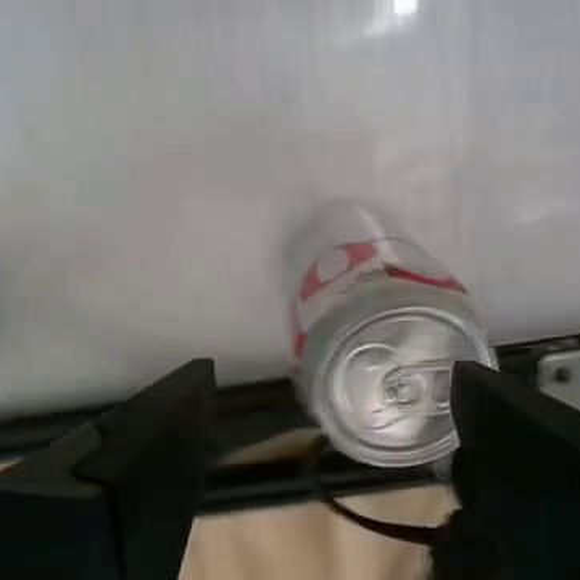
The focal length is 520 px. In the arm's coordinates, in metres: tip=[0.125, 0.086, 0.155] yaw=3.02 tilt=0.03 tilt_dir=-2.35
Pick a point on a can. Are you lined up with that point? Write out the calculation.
Can: at (384, 324)
Spot straight below the gripper: (307, 268)
Offset right in the image ≈ 0.020 m
Offset up in the image ≈ -0.006 m
Image right, in the arm's axes = (cos(yaw), sin(yaw)) = (cos(3.02), sin(3.02)) = (-0.993, 0.121)
Image up, in the arm's axes = (-sin(yaw), cos(yaw)) = (-0.121, -0.993)
Move = offset right · image right + offset up · image up = 0.020 · (-0.993, 0.121) + (-0.006) · (-0.121, -0.993) = (-0.019, 0.008) m
Target = tip + move = (0.125, 0.086) + (-0.019, 0.008) = (0.106, 0.094) m
Distance to move = √((-0.019)² + 0.008²) = 0.021 m
Lined up (within 0.02 m)? 0.021 ≥ 0.02, so no
